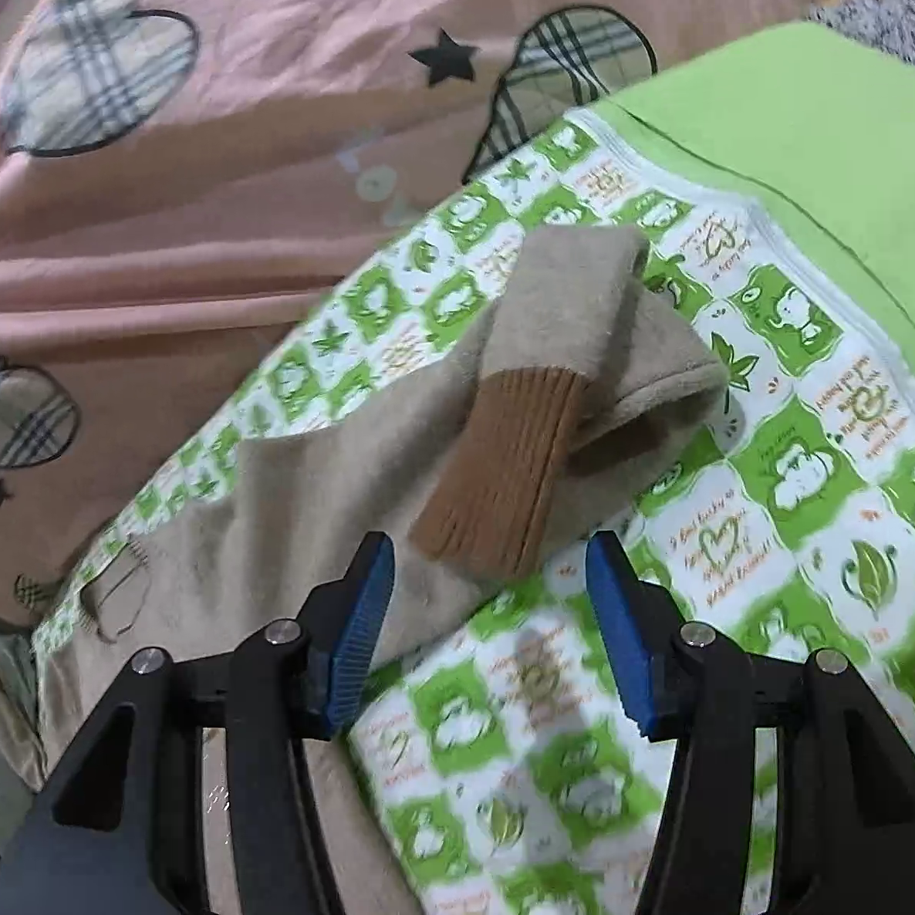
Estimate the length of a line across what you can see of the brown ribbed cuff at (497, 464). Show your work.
Actual span ≈ 7.6 cm
Edge pixels: (466, 573), (525, 368)
Span in pixels = √((525 - 466)² + (573 - 368)²) = 213 px
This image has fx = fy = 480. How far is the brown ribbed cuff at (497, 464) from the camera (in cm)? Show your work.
Distance from the camera = focal length · actual span / span in pixels = 480 · 7.6 / 213 = 17.1 cm
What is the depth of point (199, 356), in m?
0.34
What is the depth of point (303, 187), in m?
0.33
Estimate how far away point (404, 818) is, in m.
0.17
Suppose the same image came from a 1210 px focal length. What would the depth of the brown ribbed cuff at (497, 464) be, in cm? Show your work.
Distance from the camera = focal length · actual span / span in pixels = 1210 · 7.6 / 213 = 43.2 cm
